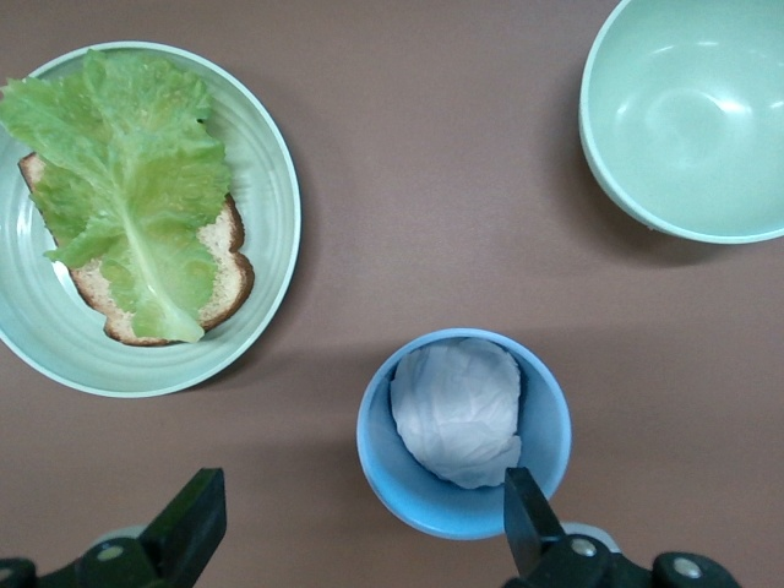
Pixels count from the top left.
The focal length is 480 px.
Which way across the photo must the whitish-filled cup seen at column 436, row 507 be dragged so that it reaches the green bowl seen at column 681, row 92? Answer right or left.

right

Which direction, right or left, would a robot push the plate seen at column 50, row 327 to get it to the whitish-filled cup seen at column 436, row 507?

right

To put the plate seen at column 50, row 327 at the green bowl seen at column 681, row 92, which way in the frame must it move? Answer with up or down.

up

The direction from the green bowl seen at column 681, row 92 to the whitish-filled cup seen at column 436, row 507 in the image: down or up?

down

